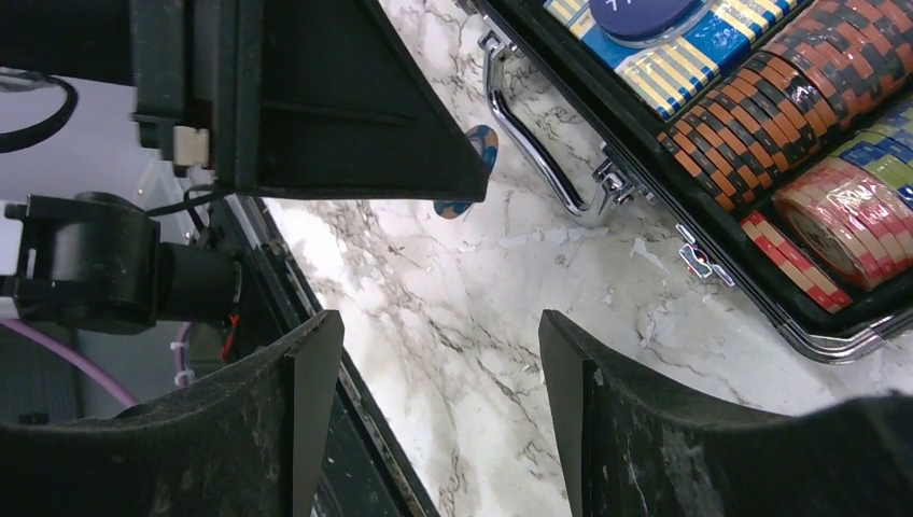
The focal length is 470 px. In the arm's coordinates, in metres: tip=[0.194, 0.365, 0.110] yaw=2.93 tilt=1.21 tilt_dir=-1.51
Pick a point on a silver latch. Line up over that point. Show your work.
Silver latch: pixel (705, 268)
Going straight down, the gripper lands at: (567, 340)
Gap right in the picture ≈ 0.069 m
Gap up in the picture ≈ 0.019 m
Picture right, in the arm's axes = (cos(yaw), sin(yaw)) = (cos(2.93), sin(2.93)) = (-0.978, 0.210)
Picture up, in the arm's axes = (-sin(yaw), cos(yaw)) = (-0.210, -0.978)
Move = gap right × picture right + gap up × picture up = 0.069 × (-0.978, 0.210) + 0.019 × (-0.210, -0.978) = (-0.071, -0.004) m
Goal = tip + move = (0.194, 0.365) + (-0.071, -0.004) = (0.123, 0.361) m
Length of the move = √((-0.071)² + (-0.004)²) = 0.071 m
Lined up before the move (within 0.02 m)? 0.071 ≥ 0.02, so no
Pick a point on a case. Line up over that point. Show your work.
Case: pixel (831, 338)
Going straight down, the gripper lands at: (567, 340)
Gap right in the picture ≈ 0.100 m
Gap up in the picture ≈ -0.008 m
Picture right, in the arm's axes = (cos(yaw), sin(yaw)) = (cos(2.93), sin(2.93)) = (-0.978, 0.210)
Picture up, in the arm's axes = (-sin(yaw), cos(yaw)) = (-0.210, -0.978)
Move = gap right × picture right + gap up × picture up = 0.100 × (-0.978, 0.210) + (-0.008) × (-0.210, -0.978) = (-0.096, 0.029) m
Goal = tip + move = (0.194, 0.365) + (-0.096, 0.029) = (0.098, 0.394) m
Length of the move = √((-0.096)² + 0.029²) = 0.100 m
Lined up before the move (within 0.02 m)? 0.100 ≥ 0.02, so no
